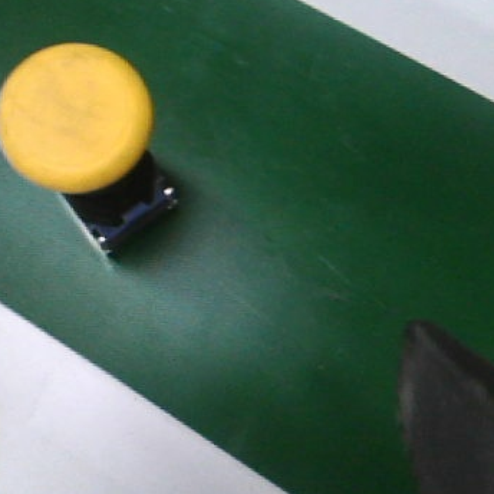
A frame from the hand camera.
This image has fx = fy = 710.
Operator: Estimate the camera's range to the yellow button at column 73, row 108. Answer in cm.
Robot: approx. 15 cm
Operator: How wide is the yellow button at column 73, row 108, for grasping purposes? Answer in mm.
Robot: approx. 34 mm
